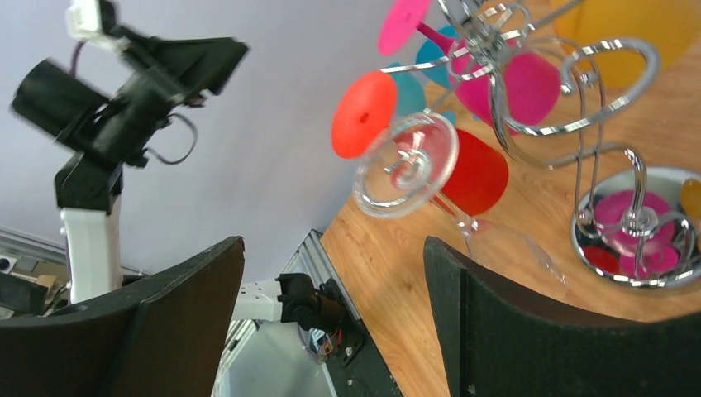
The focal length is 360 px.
In the comparison between the spot at pixel x=636, y=107 and the spot at pixel x=402, y=29, the closer to the camera is the spot at pixel x=402, y=29.
Of the two, the spot at pixel x=330, y=275 and the spot at pixel x=99, y=231, the one nearest the camera is the spot at pixel x=99, y=231.
From the viewpoint of this photo, the spot at pixel x=353, y=378 is 62.0 cm away.
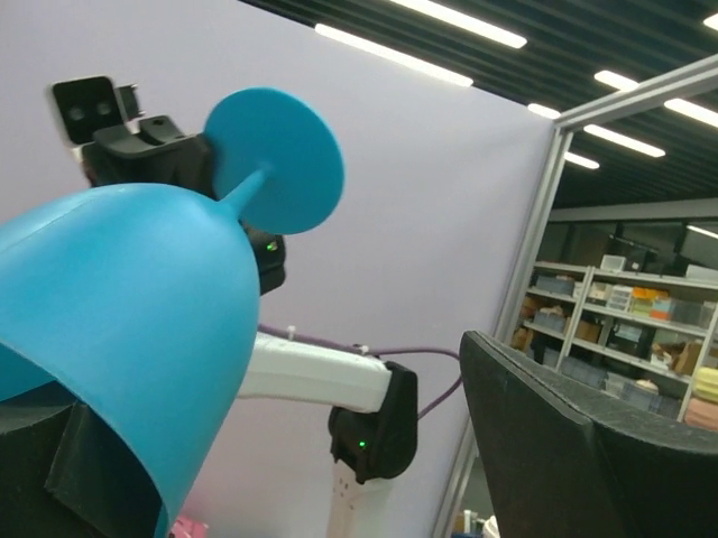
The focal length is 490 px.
In the comparison between the spot at pixel x=467, y=48 and the spot at pixel x=690, y=260, the closer to the camera is the spot at pixel x=467, y=48.
Of the two, the spot at pixel x=261, y=473 and the spot at pixel x=683, y=317, the one nearest the camera is the spot at pixel x=261, y=473.
From the viewpoint of this photo, the spot at pixel x=552, y=247 is 540.1 cm away.
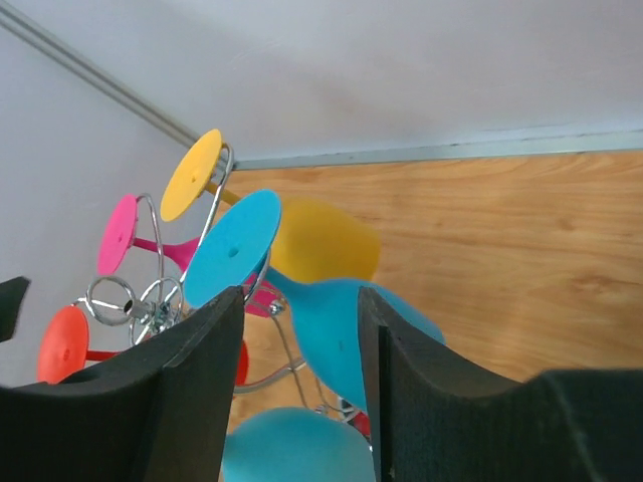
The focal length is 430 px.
In the comparison between the spot at pixel x=430, y=82 and the spot at pixel x=333, y=129, the closer to the camera is the spot at pixel x=430, y=82.
Of the two, the spot at pixel x=409, y=434 and the spot at pixel x=457, y=166, the one nearest the camera is the spot at pixel x=409, y=434.
From the viewpoint of this photo, the spot at pixel x=433, y=176 is 60.1 cm away.
